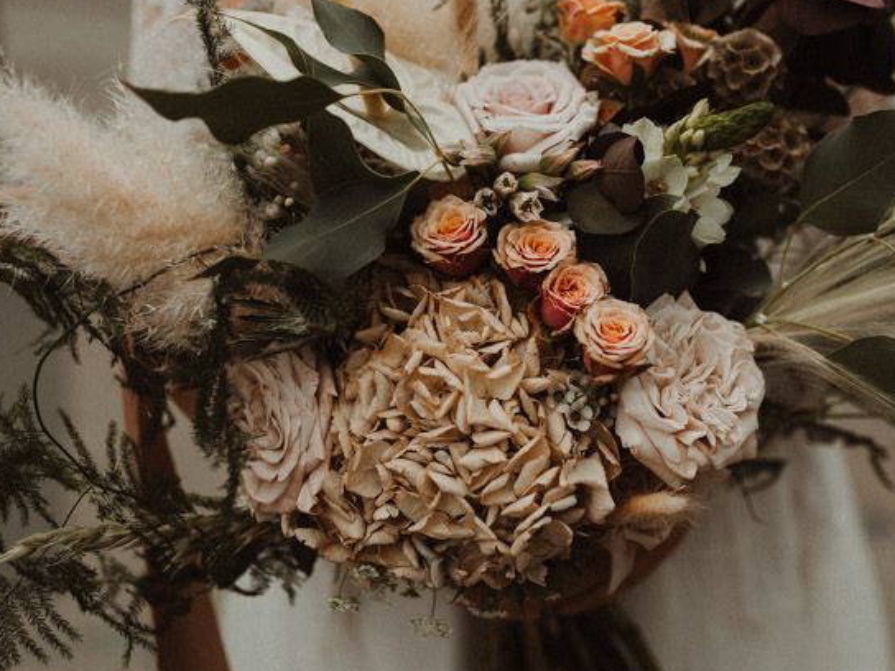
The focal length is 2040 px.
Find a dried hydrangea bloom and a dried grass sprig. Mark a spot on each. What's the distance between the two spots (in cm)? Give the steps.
Dried hydrangea bloom: pixel (454, 448), depth ≈ 100.3 cm
Dried grass sprig: pixel (104, 193), depth ≈ 101.3 cm
Difference across the image ≈ 21.5 cm
Depth difference = 101.3 - 100.3 = 1.0 cm
Straight-line distance = √(difference across the image² + depth difference²) = √(21.5² + 1.0²) = 21.5 cm
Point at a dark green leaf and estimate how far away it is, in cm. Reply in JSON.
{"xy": [244, 104], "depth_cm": 98.5}
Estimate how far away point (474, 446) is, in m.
1.007
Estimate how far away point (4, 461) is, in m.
1.065
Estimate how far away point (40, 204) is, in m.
1.023
